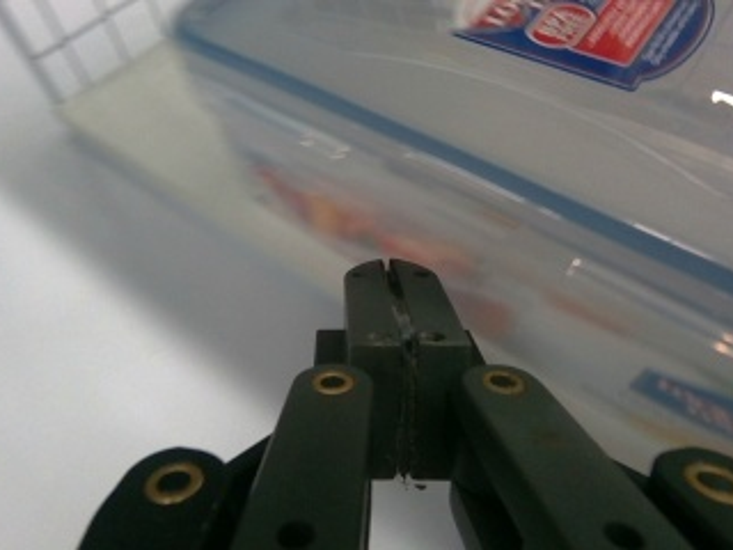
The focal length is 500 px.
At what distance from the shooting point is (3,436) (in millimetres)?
155

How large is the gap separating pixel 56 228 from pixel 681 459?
224mm

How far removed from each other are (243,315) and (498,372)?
120 mm

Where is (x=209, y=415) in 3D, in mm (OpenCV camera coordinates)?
(-50, 45, 157)

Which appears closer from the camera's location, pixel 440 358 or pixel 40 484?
pixel 440 358

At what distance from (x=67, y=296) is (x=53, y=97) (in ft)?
0.433

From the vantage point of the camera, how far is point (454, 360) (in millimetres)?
80

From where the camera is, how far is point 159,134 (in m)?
0.232

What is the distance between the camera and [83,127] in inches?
9.36

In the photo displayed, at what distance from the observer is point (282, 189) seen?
0.209 meters

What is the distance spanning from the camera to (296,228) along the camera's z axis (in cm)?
19.7

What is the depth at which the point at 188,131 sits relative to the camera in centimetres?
23.3

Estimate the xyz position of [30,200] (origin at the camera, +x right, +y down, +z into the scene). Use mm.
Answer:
(-148, -33, 213)

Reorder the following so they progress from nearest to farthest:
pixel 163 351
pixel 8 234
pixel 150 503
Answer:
pixel 150 503 < pixel 163 351 < pixel 8 234

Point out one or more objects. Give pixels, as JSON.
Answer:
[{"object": "lidded container", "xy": [594, 173]}]

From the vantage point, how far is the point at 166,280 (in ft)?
0.613

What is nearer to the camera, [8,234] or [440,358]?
[440,358]
